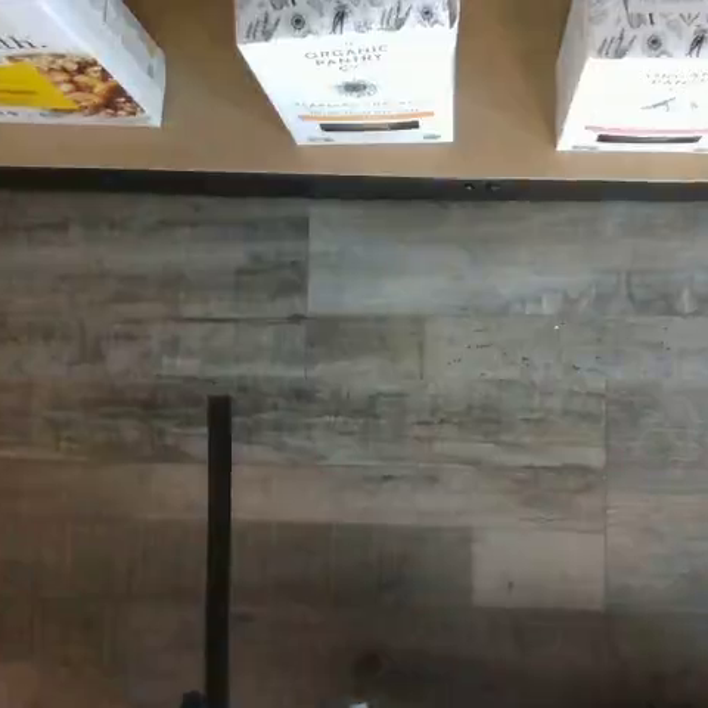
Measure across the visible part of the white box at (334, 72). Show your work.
Real size ≈ 12.0 cm
Edges: (254, 72), (453, 72)
Apparent size = 453 - 254 = 199 px
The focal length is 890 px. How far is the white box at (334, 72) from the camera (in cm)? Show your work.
Depth = focal length · real size / apparent size = 890 · 12.0 / 199 = 53.7 cm
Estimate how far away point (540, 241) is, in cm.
73.7
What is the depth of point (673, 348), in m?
0.725
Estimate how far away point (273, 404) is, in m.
0.738
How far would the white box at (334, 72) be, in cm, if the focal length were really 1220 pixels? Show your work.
Depth = focal length · real size / apparent size = 1220 · 12.0 / 199 = 73.6 cm
